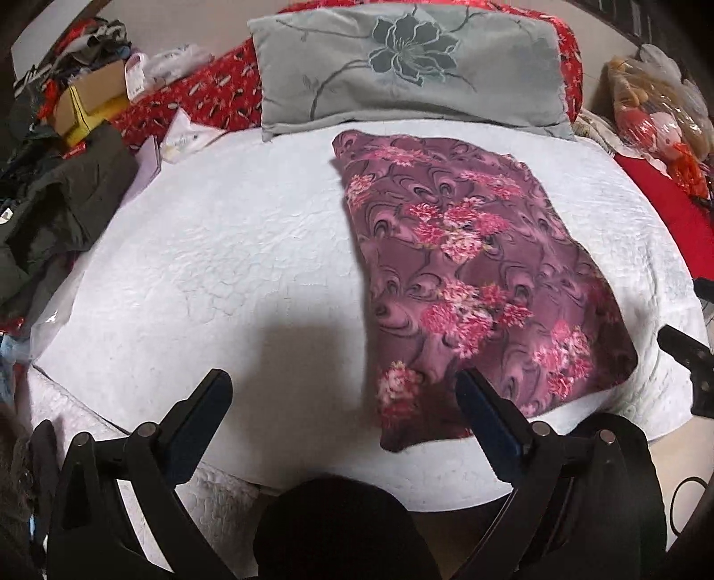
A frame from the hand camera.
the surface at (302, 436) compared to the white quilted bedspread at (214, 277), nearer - The surface at (302, 436).
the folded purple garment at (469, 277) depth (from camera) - 7.3 inches.
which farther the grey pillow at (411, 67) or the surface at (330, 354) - The grey pillow at (411, 67).
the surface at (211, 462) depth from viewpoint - 7.8 inches.
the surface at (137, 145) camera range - 22.6 inches.
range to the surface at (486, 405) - 3.2 inches.
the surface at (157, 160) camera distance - 19.9 inches.
